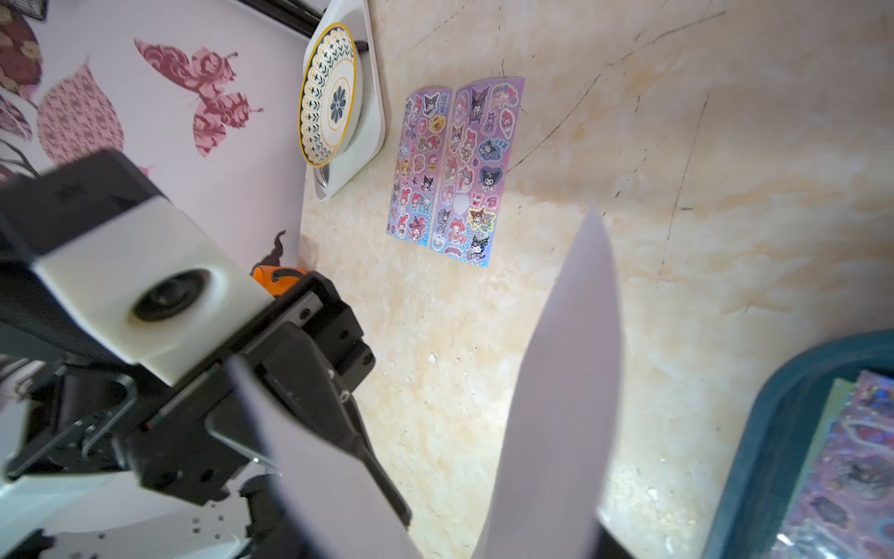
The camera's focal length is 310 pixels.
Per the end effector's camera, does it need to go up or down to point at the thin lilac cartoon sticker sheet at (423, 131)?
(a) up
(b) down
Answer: a
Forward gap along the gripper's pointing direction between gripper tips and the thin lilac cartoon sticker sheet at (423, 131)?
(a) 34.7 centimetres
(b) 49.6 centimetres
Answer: a
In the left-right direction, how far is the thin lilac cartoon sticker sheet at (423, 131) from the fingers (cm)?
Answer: Left: 1.8 centimetres.
